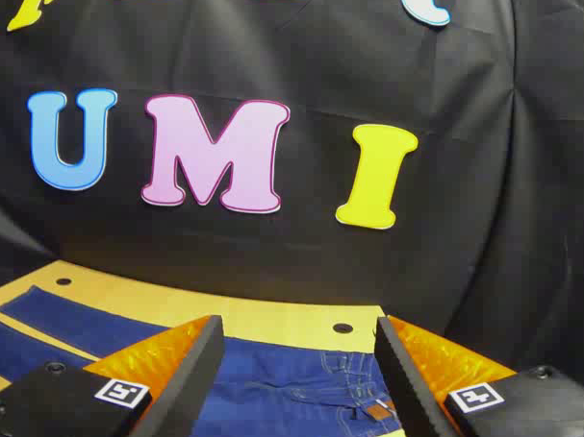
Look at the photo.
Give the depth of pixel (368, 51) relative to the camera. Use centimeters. Close to 65.0 cm.
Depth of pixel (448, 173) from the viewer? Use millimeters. Roughly 744 mm from the viewpoint.
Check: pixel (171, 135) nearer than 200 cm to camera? yes
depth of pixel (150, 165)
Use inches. It's about 28.6 in away.
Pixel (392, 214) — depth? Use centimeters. Around 78.8 cm.
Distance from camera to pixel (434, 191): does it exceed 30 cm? yes
